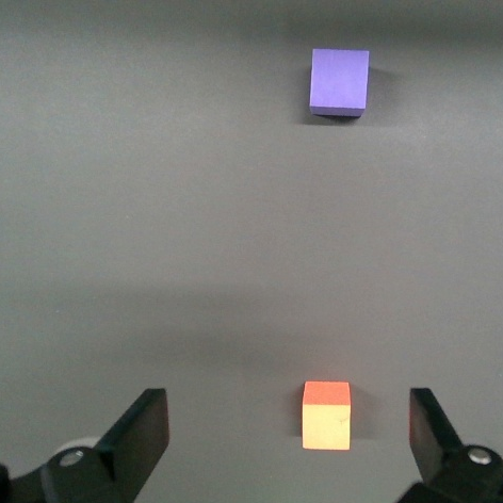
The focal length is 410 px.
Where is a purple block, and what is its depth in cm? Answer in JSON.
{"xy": [339, 69], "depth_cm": 44.0}
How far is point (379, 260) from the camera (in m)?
0.534
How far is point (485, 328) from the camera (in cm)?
54.3
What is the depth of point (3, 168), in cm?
53.9
